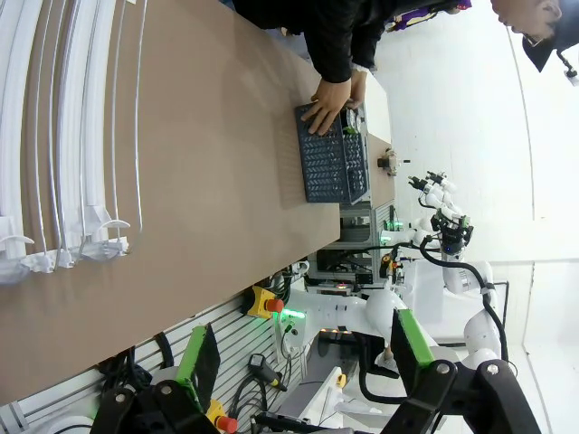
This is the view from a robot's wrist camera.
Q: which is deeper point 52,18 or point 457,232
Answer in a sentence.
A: That would be point 457,232.
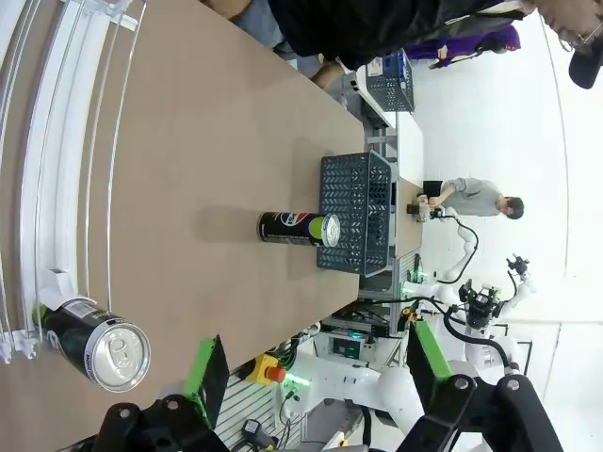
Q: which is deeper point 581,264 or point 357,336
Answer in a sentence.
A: That would be point 581,264.
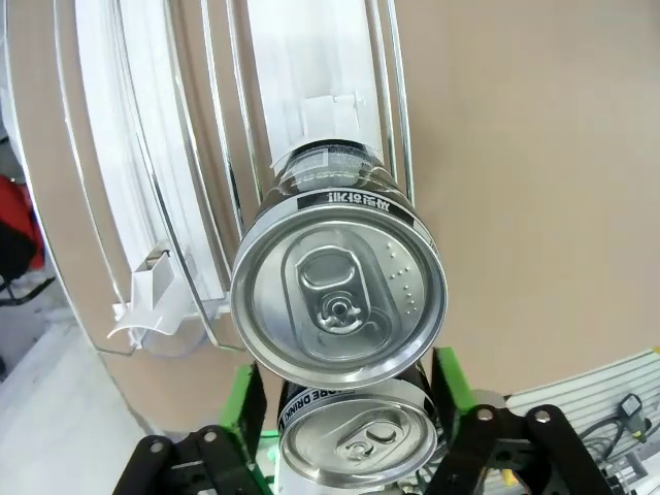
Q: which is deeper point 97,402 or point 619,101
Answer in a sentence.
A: That would be point 97,402.
